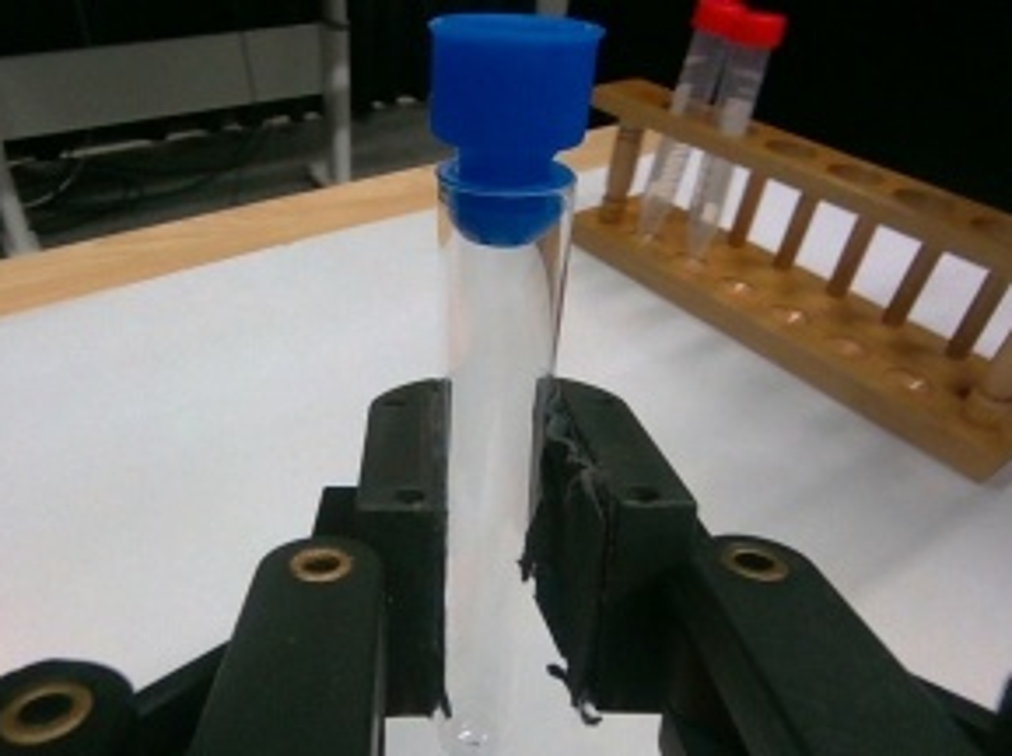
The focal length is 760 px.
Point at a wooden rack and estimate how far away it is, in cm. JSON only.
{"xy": [964, 404], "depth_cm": 30.6}
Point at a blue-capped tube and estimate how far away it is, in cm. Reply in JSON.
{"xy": [516, 61], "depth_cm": 6.1}
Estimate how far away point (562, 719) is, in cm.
21.5
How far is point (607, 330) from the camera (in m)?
0.37
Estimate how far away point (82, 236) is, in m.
1.69
